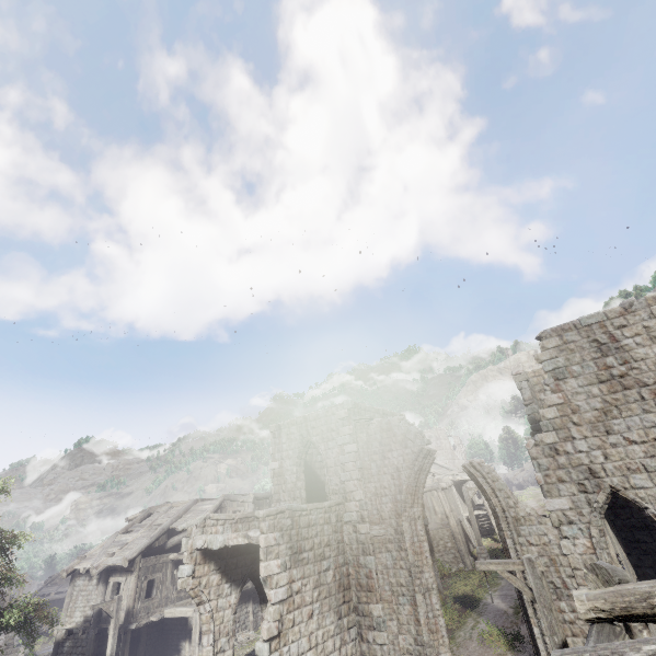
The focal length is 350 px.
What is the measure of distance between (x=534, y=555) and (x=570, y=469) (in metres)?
5.18

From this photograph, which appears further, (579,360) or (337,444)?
(337,444)

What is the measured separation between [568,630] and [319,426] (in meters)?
11.8

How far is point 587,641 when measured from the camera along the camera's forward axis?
5.47 metres

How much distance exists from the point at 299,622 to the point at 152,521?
16.1 meters

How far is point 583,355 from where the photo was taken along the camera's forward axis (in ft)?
42.8

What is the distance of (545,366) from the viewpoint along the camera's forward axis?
534 inches

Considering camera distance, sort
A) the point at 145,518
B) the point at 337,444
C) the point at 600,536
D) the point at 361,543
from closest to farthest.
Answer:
1. the point at 600,536
2. the point at 361,543
3. the point at 337,444
4. the point at 145,518

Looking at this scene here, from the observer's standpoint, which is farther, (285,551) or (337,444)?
(337,444)

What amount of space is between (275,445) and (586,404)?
15.1 meters

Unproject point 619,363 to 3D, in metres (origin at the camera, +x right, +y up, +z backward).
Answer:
(10.06, -1.23, -12.34)

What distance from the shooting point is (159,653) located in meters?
21.9

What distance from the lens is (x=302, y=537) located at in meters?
14.1

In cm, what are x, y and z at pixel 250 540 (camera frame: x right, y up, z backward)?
(-295, -800, -1321)

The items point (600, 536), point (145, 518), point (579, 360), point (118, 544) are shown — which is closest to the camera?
point (600, 536)

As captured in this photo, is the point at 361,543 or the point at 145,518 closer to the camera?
the point at 361,543

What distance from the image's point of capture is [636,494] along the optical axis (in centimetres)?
1113

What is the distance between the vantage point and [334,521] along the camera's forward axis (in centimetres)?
1584

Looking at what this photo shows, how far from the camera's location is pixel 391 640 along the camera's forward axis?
1384 cm

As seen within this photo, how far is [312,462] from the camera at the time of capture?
73.3 ft

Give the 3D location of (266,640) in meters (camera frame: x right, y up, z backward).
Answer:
(-1.99, -10.04, -11.35)

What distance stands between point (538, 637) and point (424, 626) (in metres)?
3.85

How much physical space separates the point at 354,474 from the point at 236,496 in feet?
39.1
